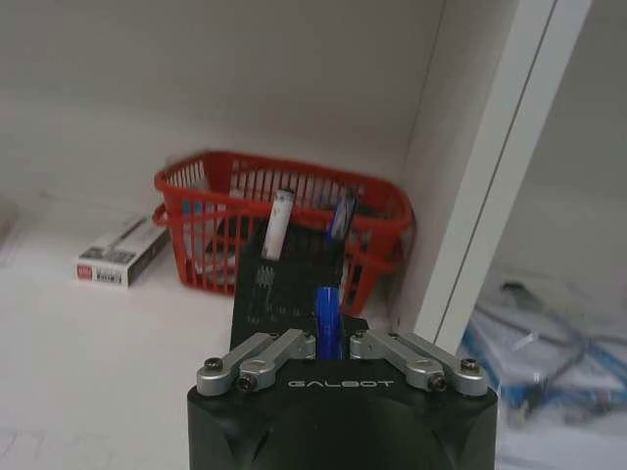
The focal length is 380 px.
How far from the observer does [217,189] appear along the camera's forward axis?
1.626 feet

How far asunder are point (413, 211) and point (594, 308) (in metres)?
0.268

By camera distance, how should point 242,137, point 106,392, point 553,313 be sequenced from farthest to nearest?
1. point 242,137
2. point 553,313
3. point 106,392

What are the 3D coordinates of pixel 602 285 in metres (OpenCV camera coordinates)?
(0.404, 0.065, 0.525)

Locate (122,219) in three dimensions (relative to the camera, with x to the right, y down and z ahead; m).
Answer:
(-0.258, -0.025, 0.528)

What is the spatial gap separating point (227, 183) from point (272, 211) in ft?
0.691

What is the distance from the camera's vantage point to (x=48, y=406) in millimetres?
253

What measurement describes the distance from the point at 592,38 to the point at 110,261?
22.17 inches

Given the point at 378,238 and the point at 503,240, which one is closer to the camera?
the point at 378,238

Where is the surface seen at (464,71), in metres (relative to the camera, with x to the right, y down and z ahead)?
(0.120, -0.129, 0.295)

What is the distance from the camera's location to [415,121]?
45.7 centimetres

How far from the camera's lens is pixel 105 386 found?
0.901 feet

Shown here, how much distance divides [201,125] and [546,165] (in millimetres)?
439

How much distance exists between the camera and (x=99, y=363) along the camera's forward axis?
293mm

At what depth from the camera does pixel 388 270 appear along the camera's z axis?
13.87 inches

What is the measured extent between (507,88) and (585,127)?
30.6 centimetres

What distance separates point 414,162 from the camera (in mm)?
421

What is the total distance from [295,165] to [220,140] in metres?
0.104

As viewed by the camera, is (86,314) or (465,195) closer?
(465,195)

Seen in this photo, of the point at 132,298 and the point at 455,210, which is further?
the point at 132,298

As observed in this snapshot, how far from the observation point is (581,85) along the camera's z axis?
1.421 ft

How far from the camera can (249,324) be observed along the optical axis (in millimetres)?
280

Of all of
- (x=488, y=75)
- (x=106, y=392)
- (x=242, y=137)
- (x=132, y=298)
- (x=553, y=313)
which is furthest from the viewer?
(x=242, y=137)
